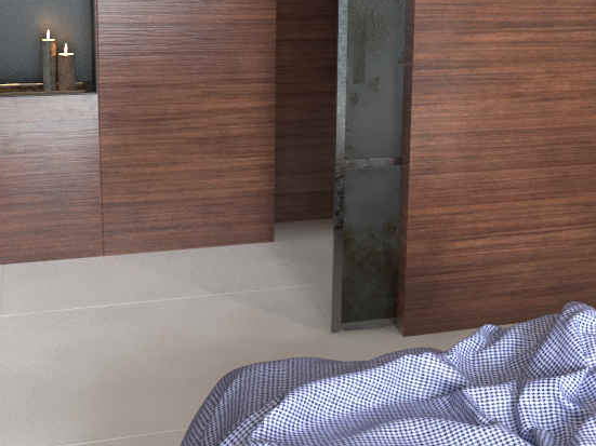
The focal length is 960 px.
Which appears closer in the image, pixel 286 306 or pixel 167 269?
pixel 286 306

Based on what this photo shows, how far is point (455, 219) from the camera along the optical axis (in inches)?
149

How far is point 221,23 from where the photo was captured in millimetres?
4526

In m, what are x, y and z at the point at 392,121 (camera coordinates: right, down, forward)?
(0.37, -0.39, 3.68)

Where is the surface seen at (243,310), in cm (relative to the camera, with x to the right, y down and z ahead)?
(-22, 36, 412)

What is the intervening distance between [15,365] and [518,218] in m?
2.00

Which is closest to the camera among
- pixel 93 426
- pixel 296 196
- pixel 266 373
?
pixel 266 373

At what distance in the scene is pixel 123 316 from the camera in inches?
160

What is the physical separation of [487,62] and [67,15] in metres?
2.20

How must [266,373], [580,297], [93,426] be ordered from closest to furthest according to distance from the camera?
[266,373], [93,426], [580,297]

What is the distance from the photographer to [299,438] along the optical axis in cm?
214

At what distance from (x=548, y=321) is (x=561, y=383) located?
40cm

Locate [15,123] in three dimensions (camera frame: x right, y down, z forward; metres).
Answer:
(-1.29, -0.46, 4.44)

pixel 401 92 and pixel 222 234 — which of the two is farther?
pixel 222 234

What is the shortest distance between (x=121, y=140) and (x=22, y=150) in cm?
45

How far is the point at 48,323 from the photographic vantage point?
13.1ft

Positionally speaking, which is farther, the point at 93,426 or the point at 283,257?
the point at 283,257

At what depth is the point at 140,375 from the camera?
3.58 metres

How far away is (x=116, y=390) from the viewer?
137 inches

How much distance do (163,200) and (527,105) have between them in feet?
6.21

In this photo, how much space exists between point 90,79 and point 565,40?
2393mm

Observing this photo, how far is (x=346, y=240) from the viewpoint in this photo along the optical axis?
3.79 metres

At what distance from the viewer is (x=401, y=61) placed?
3617 mm
